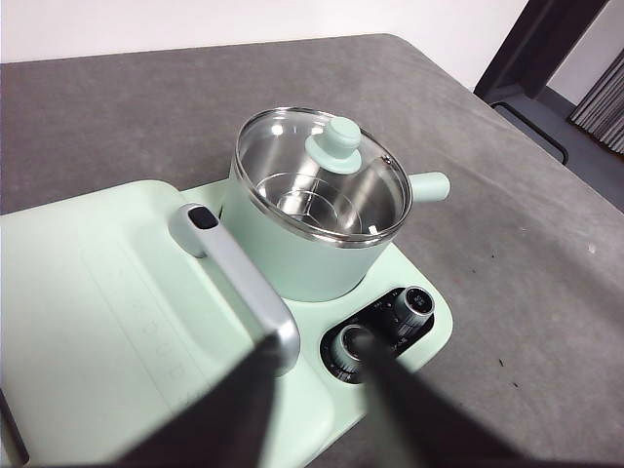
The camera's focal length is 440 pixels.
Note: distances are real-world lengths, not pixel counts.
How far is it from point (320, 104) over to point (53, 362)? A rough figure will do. Approximately 56 centimetres.
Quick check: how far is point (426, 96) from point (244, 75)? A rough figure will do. Approximately 37 centimetres.
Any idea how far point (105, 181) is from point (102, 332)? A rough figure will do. Approximately 24 centimetres.
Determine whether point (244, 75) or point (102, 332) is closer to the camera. Point (102, 332).
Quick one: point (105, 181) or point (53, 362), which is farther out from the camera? Point (105, 181).
